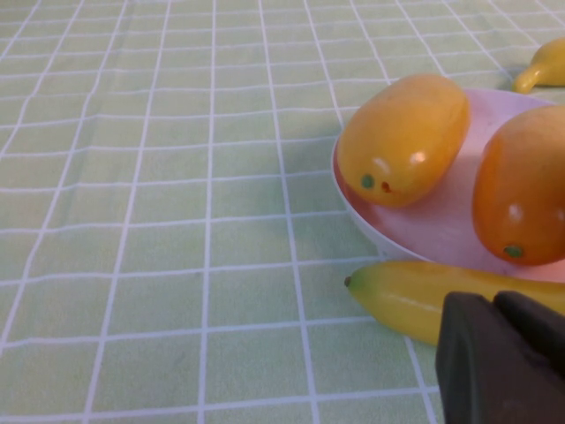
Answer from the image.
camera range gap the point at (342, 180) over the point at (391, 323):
0.065m
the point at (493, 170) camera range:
0.262m
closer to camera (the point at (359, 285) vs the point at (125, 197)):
the point at (359, 285)
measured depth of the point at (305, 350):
0.247m
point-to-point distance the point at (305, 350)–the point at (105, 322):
0.098m
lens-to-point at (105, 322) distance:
0.261m
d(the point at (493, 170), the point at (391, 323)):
0.091m
